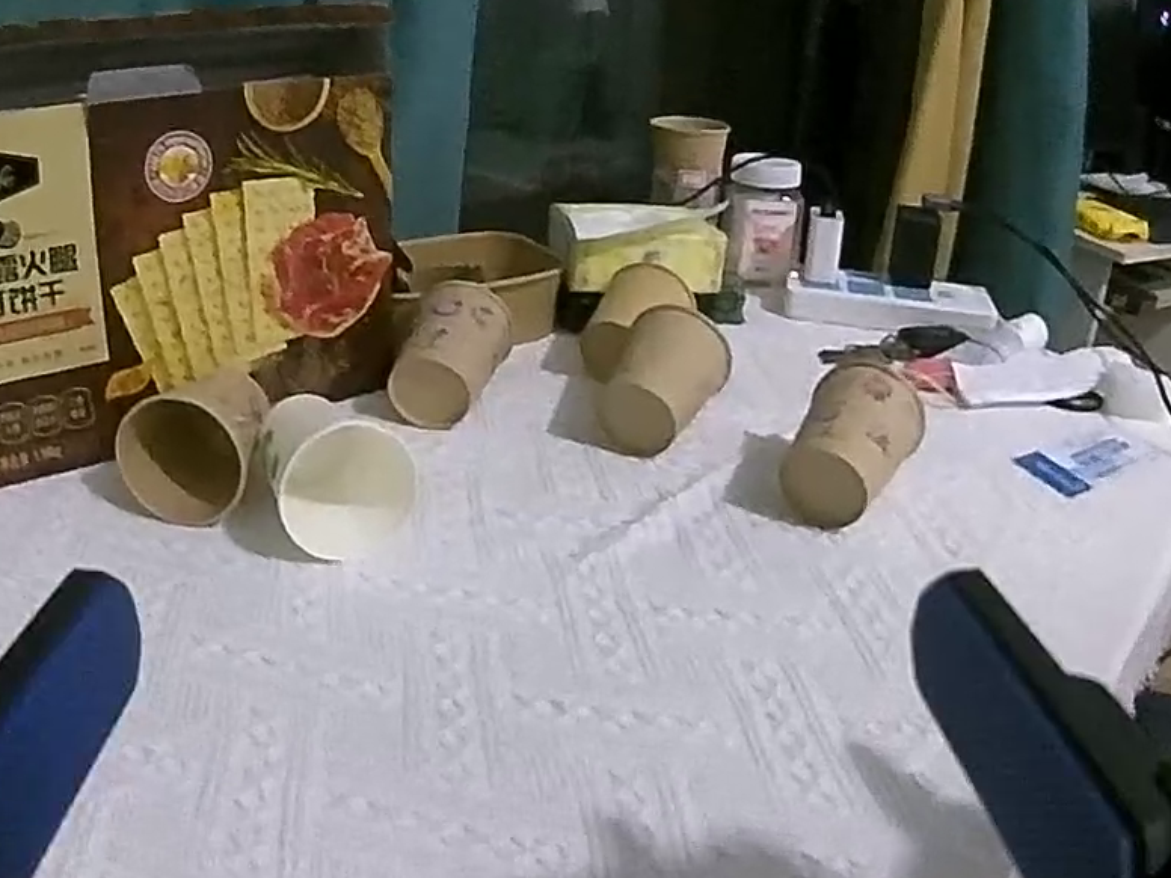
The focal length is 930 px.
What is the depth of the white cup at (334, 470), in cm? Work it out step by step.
Physical span ≈ 6.9 cm
Edge pixels: (273, 497), (402, 442)
Span in the image = sqrt((402 - 273)^2 + (497 - 442)^2) = 140 px
Distance = focal length * physical span / span in the image = 930 * 6.9 / 140 = 45.8 cm
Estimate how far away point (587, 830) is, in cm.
29.8
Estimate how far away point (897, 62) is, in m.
1.18
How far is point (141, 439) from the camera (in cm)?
47.7
